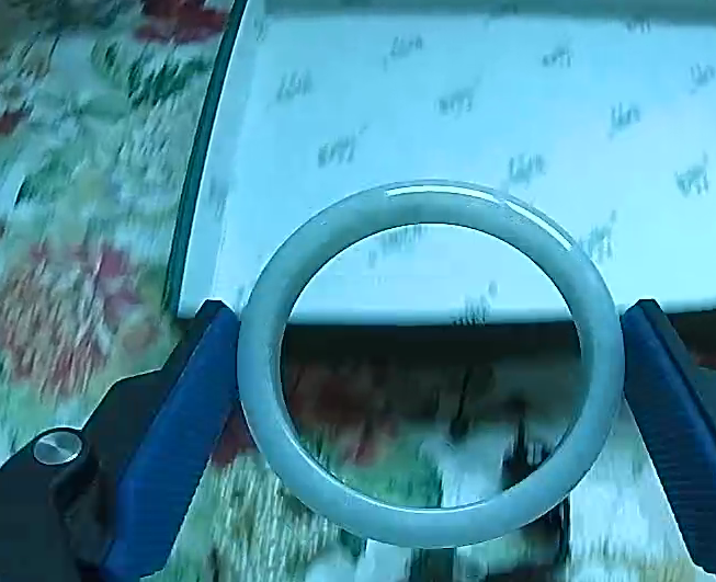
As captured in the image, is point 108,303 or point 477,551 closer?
point 477,551

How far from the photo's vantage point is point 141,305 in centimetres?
24.2

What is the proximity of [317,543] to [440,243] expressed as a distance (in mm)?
117

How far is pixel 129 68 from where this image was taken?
12.23 inches

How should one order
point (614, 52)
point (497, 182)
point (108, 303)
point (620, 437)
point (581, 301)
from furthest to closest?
point (614, 52) → point (497, 182) → point (108, 303) → point (620, 437) → point (581, 301)

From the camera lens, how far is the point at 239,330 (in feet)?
0.426

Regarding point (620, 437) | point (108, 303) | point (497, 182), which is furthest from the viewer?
point (497, 182)

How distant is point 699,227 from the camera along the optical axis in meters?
0.246

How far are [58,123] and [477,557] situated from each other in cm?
25.6

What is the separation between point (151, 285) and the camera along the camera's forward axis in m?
0.246

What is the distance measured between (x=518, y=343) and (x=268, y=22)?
0.211m

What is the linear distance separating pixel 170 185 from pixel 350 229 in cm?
16.0

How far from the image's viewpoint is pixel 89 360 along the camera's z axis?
230 millimetres

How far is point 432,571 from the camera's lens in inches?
7.47

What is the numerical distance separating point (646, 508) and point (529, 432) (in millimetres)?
46

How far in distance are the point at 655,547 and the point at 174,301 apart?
16.5cm

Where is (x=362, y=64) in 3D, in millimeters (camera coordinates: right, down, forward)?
(1, -105, 302)

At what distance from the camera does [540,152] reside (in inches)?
10.59

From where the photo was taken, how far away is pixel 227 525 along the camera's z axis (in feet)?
0.630

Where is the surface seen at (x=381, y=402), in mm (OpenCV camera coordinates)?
(7, 37, 220)

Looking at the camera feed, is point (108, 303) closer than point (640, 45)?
Yes

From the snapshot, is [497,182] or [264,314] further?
[497,182]

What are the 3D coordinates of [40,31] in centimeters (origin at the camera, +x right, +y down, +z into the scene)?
(-19.4, -14.3, 34.9)
